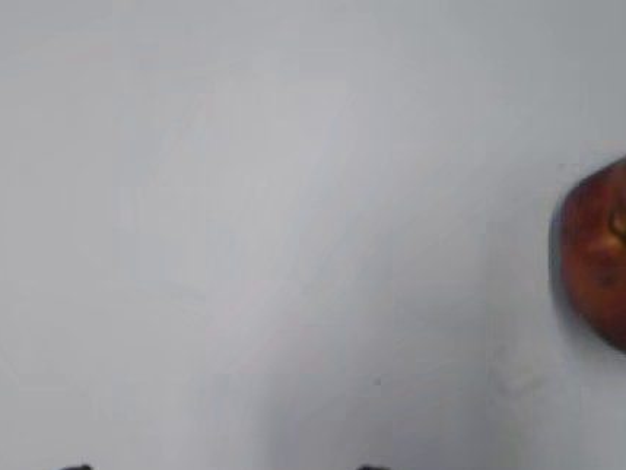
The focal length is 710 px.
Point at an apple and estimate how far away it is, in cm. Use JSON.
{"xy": [622, 250], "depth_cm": 23.0}
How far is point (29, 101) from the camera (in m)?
0.32
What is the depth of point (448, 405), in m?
0.29
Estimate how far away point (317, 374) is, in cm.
30.3
